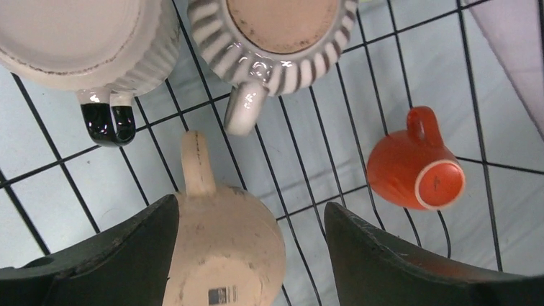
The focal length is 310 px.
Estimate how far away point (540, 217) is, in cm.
33.9
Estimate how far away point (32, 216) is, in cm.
26.6
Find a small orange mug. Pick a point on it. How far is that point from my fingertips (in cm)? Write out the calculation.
Where the fingertips would meet: pixel (249, 211), depth ≈ 14.9 cm
Small orange mug: pixel (415, 171), depth ≈ 22.0 cm
Forward = object depth - fingertip depth = 22.0 - 14.9 = 7.1 cm
Right of the fingertips ≈ 11.8 cm
Down from the fingertips ≈ -2.0 cm
Distance = √(forward² + right² + down²) = √(7.1² + 11.8² + (-2.0)²) = 13.9 cm
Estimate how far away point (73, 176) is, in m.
0.26
